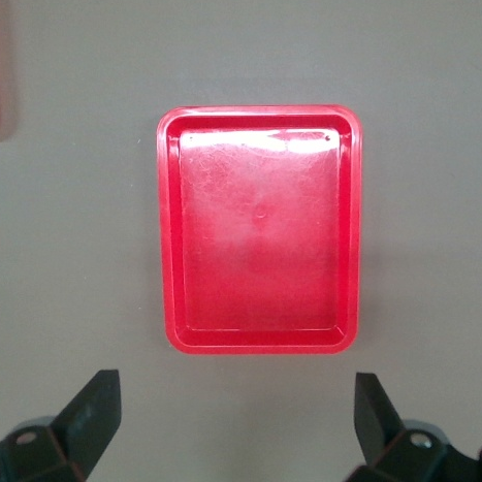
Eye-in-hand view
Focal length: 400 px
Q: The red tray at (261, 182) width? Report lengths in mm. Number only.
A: 262
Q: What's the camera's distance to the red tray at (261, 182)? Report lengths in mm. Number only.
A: 547
